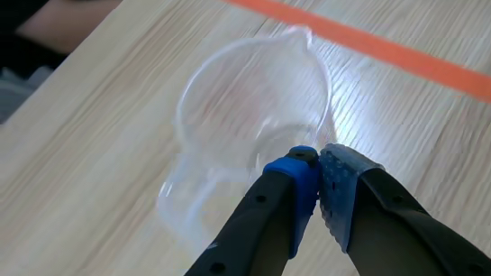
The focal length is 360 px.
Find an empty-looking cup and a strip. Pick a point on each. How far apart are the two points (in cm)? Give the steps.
Empty-looking cup: at (255, 102), depth ≈ 30.9 cm
Strip: at (489, 89), depth ≈ 25.9 cm
Difference in the image plane ≈ 17.7 cm
Depth difference = 30.9 - 25.9 = 5.0 cm
Total distance = √(difference in the image plane² + depth difference²) = √(17.7² + 5.0²) = 18.4 cm
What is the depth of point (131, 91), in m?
0.354
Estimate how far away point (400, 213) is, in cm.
8.2
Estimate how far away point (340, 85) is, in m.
0.294
